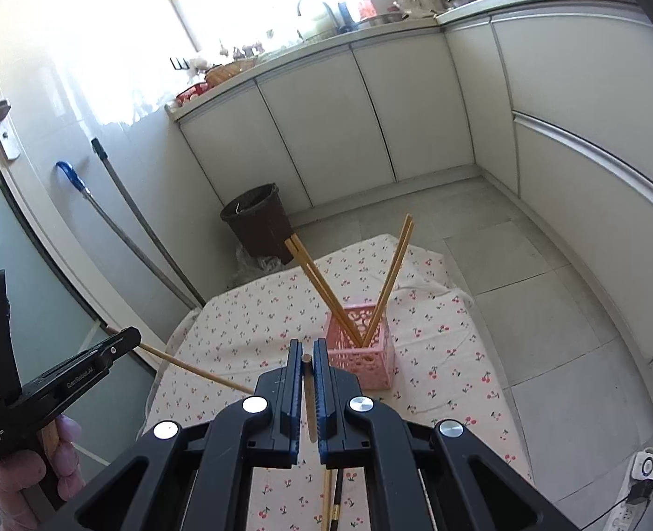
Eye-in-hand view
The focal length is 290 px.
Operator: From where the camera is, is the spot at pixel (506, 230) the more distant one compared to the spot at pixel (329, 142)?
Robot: No.
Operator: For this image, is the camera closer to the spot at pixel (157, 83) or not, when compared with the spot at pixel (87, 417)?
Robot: No.
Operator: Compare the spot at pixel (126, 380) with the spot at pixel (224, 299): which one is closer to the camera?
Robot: The spot at pixel (126, 380).
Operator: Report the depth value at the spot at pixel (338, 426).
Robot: Approximately 6.6 cm.
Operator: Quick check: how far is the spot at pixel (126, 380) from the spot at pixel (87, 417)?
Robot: Approximately 14.0 cm.
